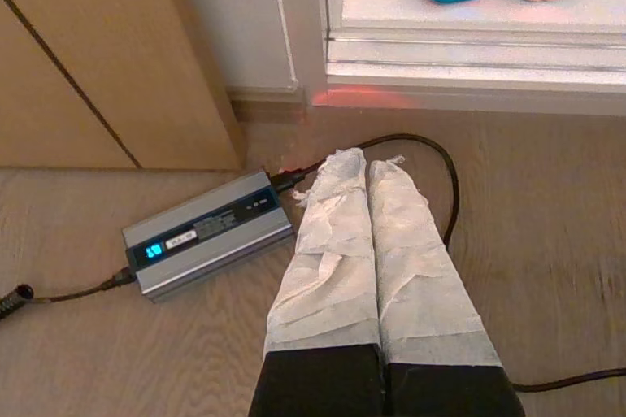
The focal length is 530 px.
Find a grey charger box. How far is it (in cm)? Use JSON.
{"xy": [228, 223], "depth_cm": 75.3}
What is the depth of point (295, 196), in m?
0.804
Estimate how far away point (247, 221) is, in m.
0.753
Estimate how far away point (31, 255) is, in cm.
81.6
